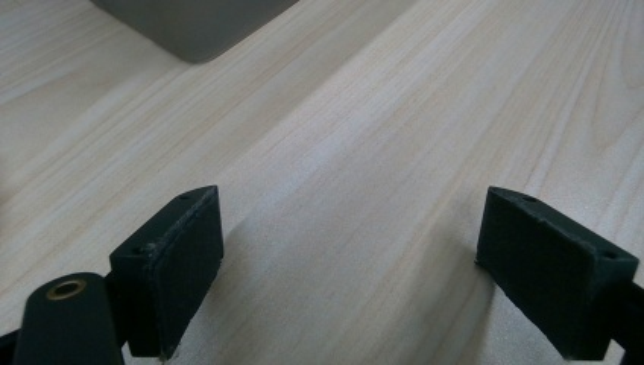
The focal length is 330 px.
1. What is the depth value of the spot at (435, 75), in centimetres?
Somewhere near 14.1 centimetres.
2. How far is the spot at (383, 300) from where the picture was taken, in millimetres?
It's 98 millimetres away.
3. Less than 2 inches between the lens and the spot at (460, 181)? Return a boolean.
false
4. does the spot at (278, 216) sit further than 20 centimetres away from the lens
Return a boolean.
false
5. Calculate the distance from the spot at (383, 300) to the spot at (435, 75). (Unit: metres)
approx 0.097 metres
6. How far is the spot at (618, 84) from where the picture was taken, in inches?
Roughly 5.5 inches from the viewpoint.
